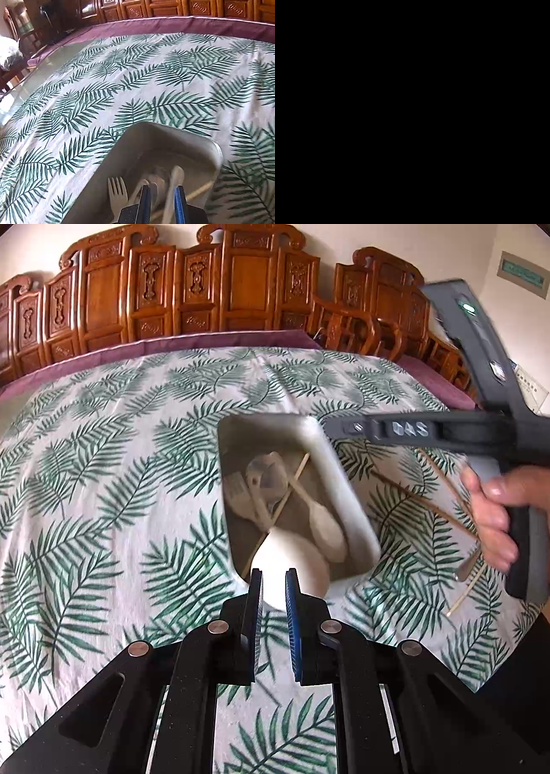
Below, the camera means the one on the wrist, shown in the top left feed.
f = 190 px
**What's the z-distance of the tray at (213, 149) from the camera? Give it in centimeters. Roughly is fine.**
Around 19 cm.

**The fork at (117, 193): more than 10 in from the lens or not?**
No

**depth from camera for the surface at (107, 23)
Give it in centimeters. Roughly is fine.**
It's roughly 141 cm from the lens.

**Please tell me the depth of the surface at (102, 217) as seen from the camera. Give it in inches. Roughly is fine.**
8 in.

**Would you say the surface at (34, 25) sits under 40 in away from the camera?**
No

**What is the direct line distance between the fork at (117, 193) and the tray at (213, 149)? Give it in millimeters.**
Around 124 mm.

